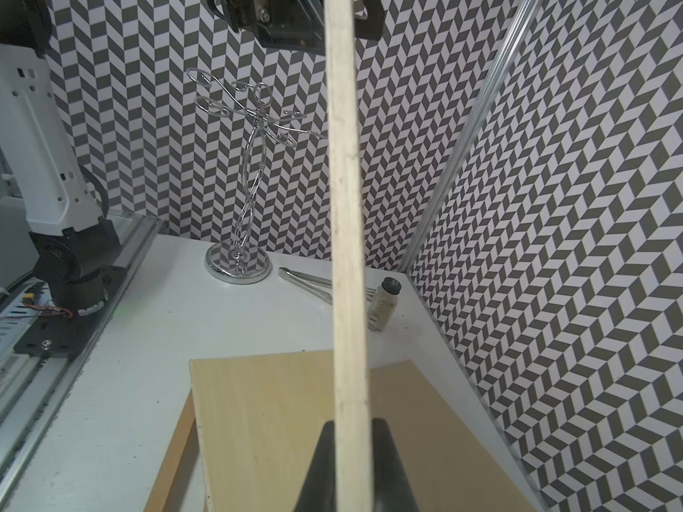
Input: How far is the spot at pixel <652, 379> to the small bottle at <384, 301>?
Output: 0.402 meters
Input: Distance, the spot at pixel <179, 313> to the spot at pixel <4, 468>?
Output: 0.268 meters
Input: Report the depth value at the spot at pixel <186, 254>.
Output: 0.650 meters
Input: Tell me by how much the small bottle at <384, 301> is farther from the camera than the spot at pixel <179, 313>.
Output: 0.119 meters
